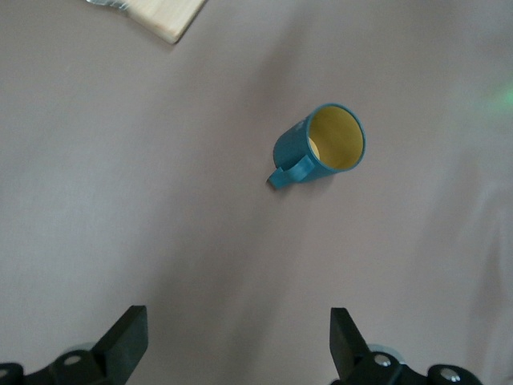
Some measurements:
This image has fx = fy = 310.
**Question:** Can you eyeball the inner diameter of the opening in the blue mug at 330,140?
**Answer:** 7 cm

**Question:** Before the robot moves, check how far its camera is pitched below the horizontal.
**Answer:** 66°

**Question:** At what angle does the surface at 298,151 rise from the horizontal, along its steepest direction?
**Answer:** 88°

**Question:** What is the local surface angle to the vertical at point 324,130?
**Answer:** 4°

